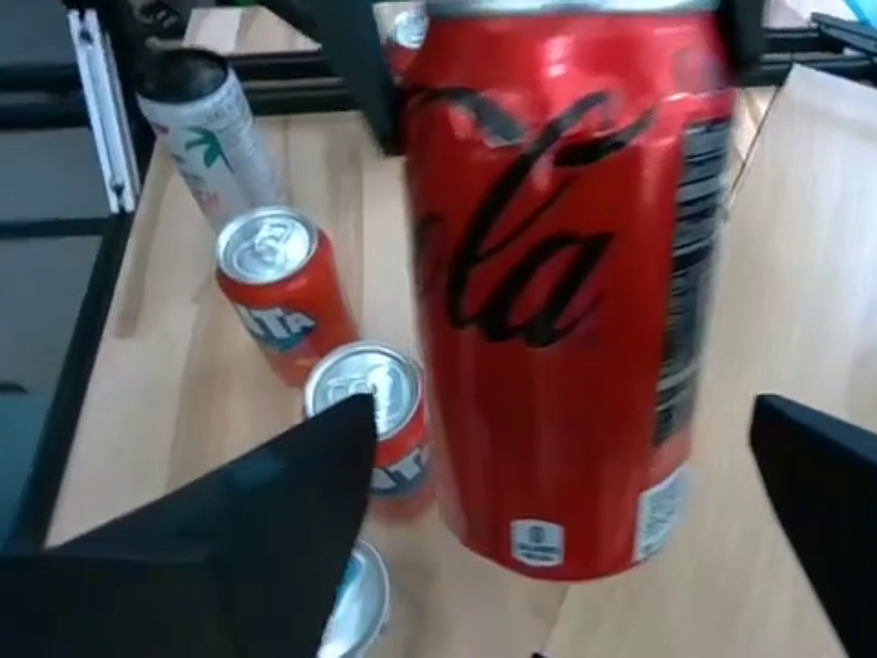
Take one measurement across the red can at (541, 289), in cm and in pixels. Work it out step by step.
Actual size ≈ 5.4 cm
Endpoints: (419, 289), (709, 289)
Apparent size = 709 - 419 = 290 px
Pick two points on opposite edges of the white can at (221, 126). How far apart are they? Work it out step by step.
Actual size ≈ 5.3 cm
Endpoints: (168, 150), (251, 114)
Apparent size = √((251 - 168)² + (150 - 114)²) = 90 px
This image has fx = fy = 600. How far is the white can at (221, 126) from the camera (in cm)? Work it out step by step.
Distance from the camera = focal length · actual size / apparent size = 600 · 5.3 / 90 = 35.3 cm
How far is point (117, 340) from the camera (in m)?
0.426
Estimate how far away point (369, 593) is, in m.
0.225
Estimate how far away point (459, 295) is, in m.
0.107
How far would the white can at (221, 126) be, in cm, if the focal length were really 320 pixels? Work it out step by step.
Distance from the camera = focal length · actual size / apparent size = 320 · 5.3 / 90 = 18.8 cm
